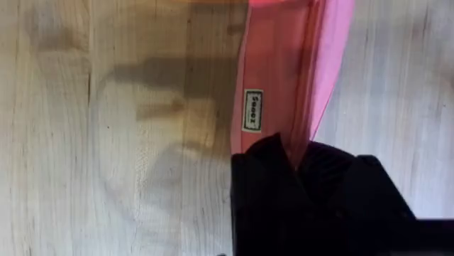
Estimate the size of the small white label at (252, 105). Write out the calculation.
Actual span ≈ 3.4 cm
Opposite edges: (251, 132), (254, 90)
Apparent span = √((254 − 251)² + (132 − 90)²) = 42 px
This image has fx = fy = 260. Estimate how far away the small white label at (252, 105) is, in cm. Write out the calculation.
Distance from the camera = focal length × actual span ÷ apparent span = 260 × 3.4 ÷ 42 = 21.0 cm
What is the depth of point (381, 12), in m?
0.27
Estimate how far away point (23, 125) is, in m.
0.25
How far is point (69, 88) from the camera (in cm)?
25.1
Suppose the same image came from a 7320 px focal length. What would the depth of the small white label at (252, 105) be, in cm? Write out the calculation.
Distance from the camera = focal length × actual span ÷ apparent span = 7320 × 3.4 ÷ 42 = 592.6 cm
